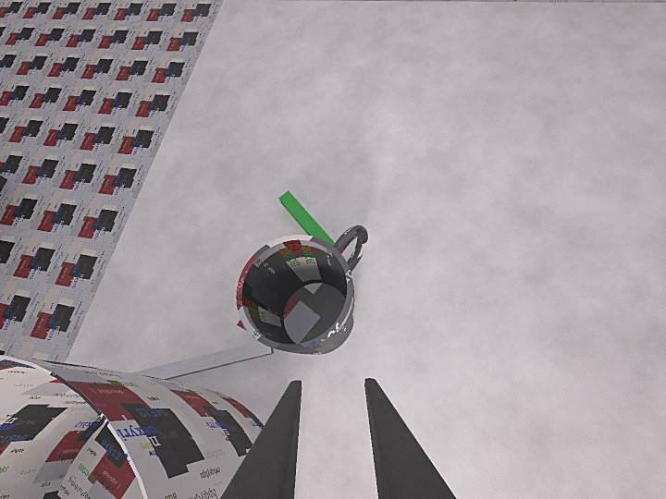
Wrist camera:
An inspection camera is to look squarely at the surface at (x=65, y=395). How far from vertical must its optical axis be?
87 deg
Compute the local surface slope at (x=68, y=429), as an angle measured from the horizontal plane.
86 deg
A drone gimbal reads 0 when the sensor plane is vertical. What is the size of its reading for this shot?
67 deg
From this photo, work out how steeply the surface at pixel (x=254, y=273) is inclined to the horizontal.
87 deg
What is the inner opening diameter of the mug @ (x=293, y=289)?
82 mm
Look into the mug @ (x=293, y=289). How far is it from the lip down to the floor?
96 mm
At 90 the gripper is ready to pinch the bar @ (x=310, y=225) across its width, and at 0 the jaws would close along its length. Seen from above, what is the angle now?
53 deg
